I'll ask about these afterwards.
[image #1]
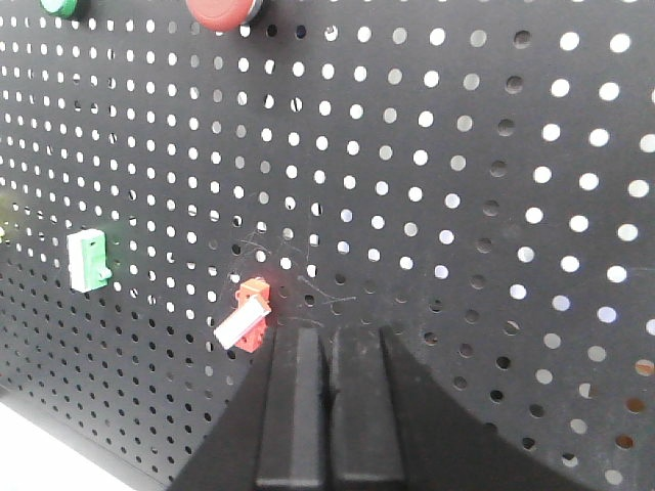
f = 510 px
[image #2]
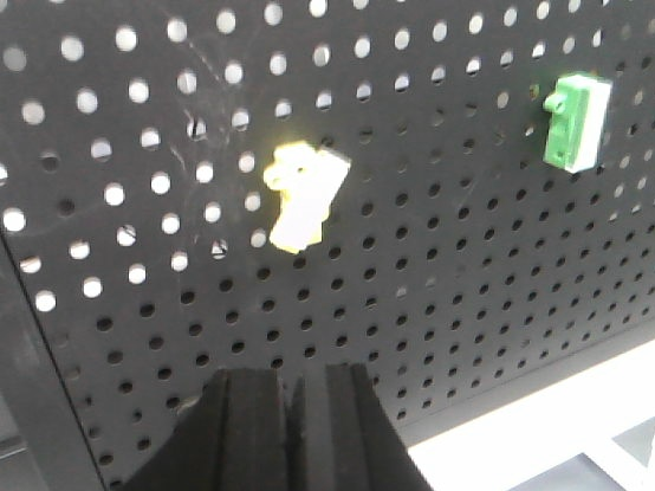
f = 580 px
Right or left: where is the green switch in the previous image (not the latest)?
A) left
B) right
A

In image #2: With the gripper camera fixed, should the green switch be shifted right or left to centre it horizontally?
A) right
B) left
B

